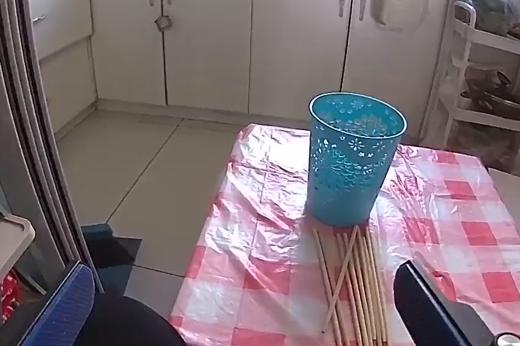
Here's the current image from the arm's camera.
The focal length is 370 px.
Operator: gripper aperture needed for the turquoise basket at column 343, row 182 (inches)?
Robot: It's about 4.3 inches across.
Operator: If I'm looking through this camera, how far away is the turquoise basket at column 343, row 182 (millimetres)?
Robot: Looks like 464 millimetres.
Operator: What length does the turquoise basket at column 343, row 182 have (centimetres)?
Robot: I make the turquoise basket at column 343, row 182 about 18.8 centimetres.
